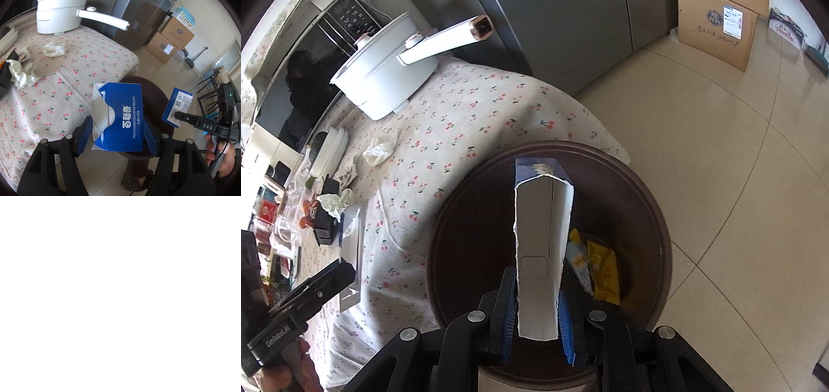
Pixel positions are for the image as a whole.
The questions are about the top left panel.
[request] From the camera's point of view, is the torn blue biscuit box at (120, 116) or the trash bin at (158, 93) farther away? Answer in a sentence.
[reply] Checking the trash bin at (158, 93) against the torn blue biscuit box at (120, 116), the farther from the camera turns out to be the trash bin.
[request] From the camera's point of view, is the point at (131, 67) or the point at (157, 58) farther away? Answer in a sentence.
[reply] Checking the point at (157, 58) against the point at (131, 67), the farther from the camera turns out to be the point at (157, 58).
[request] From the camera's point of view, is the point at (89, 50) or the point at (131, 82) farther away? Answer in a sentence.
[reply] Checking the point at (131, 82) against the point at (89, 50), the farther from the camera turns out to be the point at (131, 82).
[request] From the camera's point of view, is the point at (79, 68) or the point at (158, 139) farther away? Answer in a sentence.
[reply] Checking the point at (158, 139) against the point at (79, 68), the farther from the camera turns out to be the point at (79, 68).
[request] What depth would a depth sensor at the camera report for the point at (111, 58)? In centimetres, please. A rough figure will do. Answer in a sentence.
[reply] From where the picture was taken, the point at (111, 58) is about 26 cm away.
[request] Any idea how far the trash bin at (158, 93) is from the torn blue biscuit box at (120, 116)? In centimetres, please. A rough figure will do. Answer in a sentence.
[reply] The estimated distance from the torn blue biscuit box at (120, 116) to the trash bin at (158, 93) is 26 cm.
